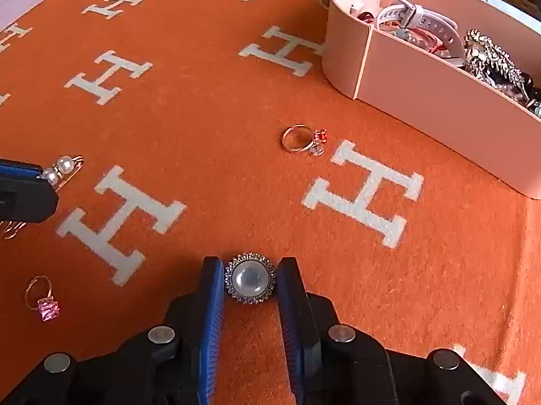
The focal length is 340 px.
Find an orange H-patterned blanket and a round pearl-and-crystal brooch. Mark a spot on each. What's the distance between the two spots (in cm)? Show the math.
Orange H-patterned blanket: at (177, 115), depth ≈ 18.0 cm
Round pearl-and-crystal brooch: at (250, 278), depth ≈ 12.4 cm
Difference across the image ≈ 8.2 cm
Depth difference = 18.0 - 12.4 = 5.6 cm
Distance = √(difference across the image² + depth difference²) = √(8.2² + 5.6²) = 9.9 cm
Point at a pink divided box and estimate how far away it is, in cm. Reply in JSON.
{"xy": [446, 115], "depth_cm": 15.1}
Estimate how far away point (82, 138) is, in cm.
17.4
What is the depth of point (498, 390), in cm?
9.4
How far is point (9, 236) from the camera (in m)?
0.141
